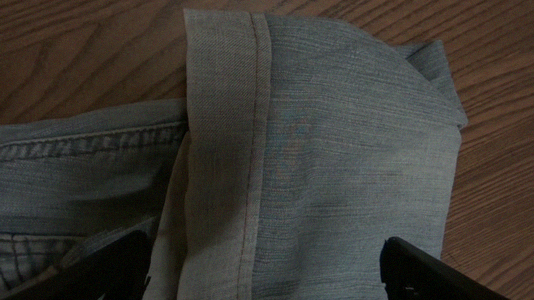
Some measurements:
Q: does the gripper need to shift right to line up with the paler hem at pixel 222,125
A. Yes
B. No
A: B. No
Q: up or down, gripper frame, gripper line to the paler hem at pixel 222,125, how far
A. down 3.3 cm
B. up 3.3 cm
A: B. up 3.3 cm
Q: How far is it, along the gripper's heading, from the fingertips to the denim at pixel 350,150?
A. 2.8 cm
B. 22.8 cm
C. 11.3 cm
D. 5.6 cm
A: D. 5.6 cm
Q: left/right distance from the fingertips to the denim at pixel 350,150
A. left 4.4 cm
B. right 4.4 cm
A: B. right 4.4 cm
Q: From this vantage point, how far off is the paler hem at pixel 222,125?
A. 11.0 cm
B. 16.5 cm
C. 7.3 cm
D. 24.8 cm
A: A. 11.0 cm
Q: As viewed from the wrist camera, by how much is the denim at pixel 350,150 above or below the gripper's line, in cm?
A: Up 1.1 cm.
